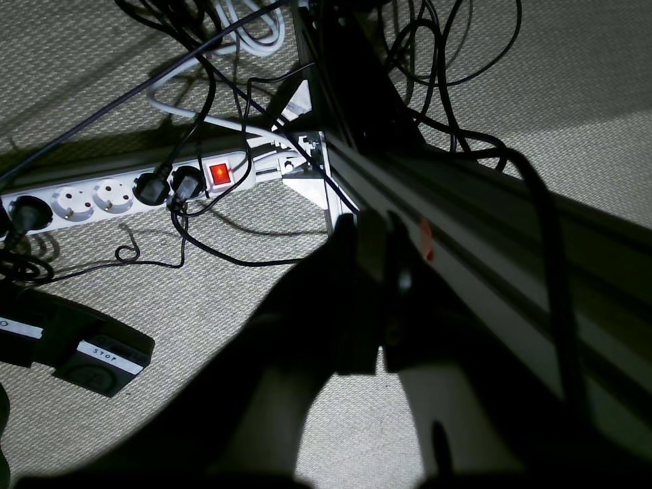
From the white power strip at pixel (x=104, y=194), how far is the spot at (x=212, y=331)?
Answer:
Approximately 313 mm
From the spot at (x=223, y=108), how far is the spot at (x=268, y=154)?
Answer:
Approximately 94 mm
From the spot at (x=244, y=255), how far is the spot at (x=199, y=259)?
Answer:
Approximately 71 mm
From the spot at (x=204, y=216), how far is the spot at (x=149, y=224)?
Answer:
Approximately 80 mm
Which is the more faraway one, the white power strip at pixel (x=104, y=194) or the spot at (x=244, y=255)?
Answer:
The spot at (x=244, y=255)
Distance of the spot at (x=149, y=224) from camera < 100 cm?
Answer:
Yep
